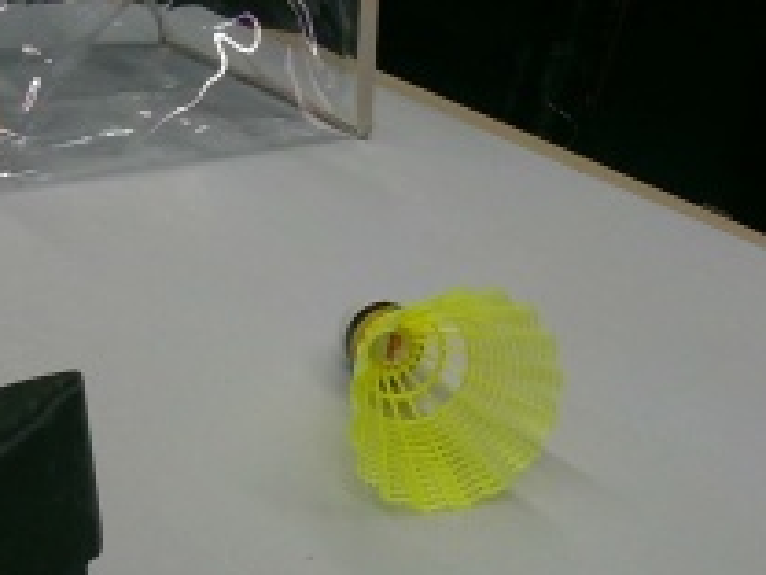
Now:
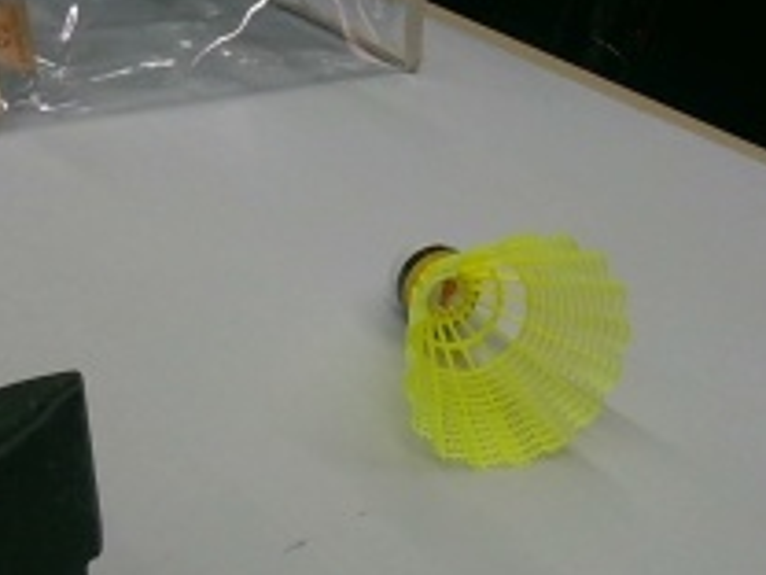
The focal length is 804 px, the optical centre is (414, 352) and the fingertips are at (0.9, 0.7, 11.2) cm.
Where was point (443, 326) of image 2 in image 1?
[389, 378]
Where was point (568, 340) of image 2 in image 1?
[507, 389]
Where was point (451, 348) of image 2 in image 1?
[397, 399]
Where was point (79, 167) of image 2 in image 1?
[38, 231]
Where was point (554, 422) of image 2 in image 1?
[495, 466]
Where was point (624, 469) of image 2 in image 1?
[564, 511]
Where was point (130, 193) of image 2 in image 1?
[88, 256]
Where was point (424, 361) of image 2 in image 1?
[370, 411]
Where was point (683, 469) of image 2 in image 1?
[621, 510]
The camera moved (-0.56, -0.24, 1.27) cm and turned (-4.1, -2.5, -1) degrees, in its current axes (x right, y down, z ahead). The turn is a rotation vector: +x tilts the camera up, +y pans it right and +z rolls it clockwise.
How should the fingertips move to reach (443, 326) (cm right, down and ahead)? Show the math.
In image 1: (389, 378)
Lens distortion: small
Corrected for the turn = (389, 378) rotated by (4.1, 2.5, 1) degrees = (424, 320)
Parallax in x = 424 - 443 = -19 px
Pixels from centre = 424 - 414 = 10 px
Depth = (focal length · move right - pixels from centre · move ahead) / parallax = (804 · (-0.56) - 10 · 1.27) / (-19) = (-450.24 - 12.7) / (-19) = -462.94 / (-19) = 24.4 cm
Right of the camera = (x - centre x) · depth / focal length = (443 - 414) · 24.4 / 804 = 0.9 cm
Down from the camera = (y - centre y) · depth / focal length = (326 - 352) · 24.4 / 804 = -0.8 cm
From the fingertips = (right, down, depth) - fingertips = (0.9, -0.8, 24.4) - (0.9, 0.7, 11.2) = (0.0, -1.5, 13.2) cm
Between the fingers? no
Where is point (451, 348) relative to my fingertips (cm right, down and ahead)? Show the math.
In image 1: (397, 399)
Lens distortion: small
Corrected for the turn = (397, 399) rotated by (4.1, 2.5, 1) degrees = (432, 341)
Parallax in x = 432 - 451 = -19 px
Pixels from centre = 432 - 414 = 18 px
Depth = (focal length · move right - pixels from centre · move ahead) / parallax = (804 · (-0.56) - 18 · 1.27) / (-19) = (-450.24 - 22.86) / (-19) = -473.1 / (-19) = 24.9 cm
Right of the camera = (x - centre x) · depth / focal length = (451 - 414) · 24.9 / 804 = 1.1 cm
Down from the camera = (y - centre y) · depth / focal length = (348 - 352) · 24.9 / 804 = -0.1 cm
From the fingertips = (right, down, depth) - fingertips = (1.1, -0.1, 24.9) - (0.9, 0.7, 11.2) = (0.2, -0.8, 13.7) cm
Between the fingers? no
